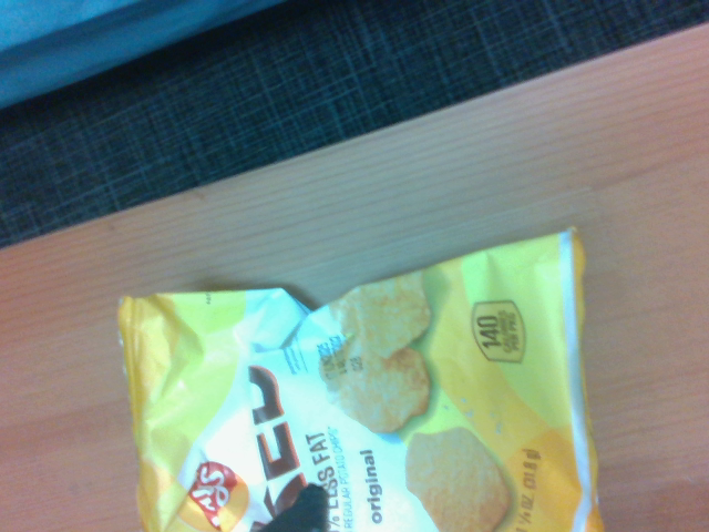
Camera distance of the bag at (366,409)? Round it. Tell me briefly.
The range from the camera to the bag at (366,409) is 9 in.
which is deeper pixel (145,167) or pixel (691,109)
Tell me briefly.
Of pixel (145,167) and pixel (691,109), the more remote from the camera is pixel (145,167).
Check if pixel (504,299) is closer to camera than pixel (502,153). Answer yes or no.
yes
